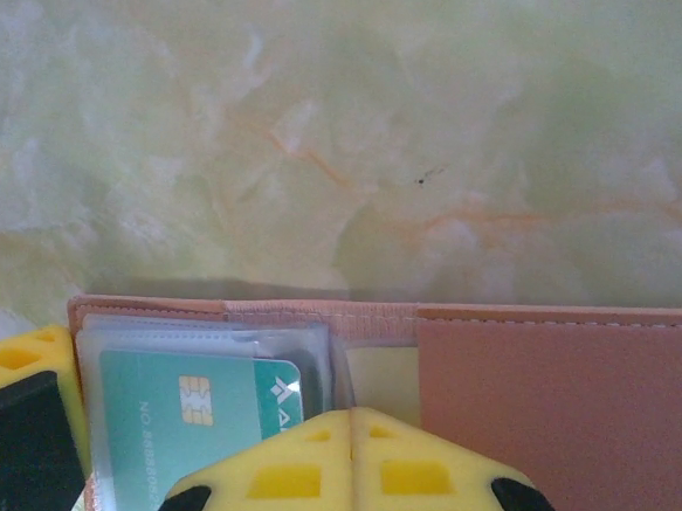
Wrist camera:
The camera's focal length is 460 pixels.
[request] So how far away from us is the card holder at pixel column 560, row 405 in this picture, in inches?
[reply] 3 in
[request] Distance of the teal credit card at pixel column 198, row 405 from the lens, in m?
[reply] 0.10 m
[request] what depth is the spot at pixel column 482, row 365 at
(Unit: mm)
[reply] 85 mm
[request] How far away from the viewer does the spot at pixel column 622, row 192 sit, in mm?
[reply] 73 mm
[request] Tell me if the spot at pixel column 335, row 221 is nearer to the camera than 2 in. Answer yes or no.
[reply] No
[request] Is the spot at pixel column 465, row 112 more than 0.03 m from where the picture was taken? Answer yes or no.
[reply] Yes
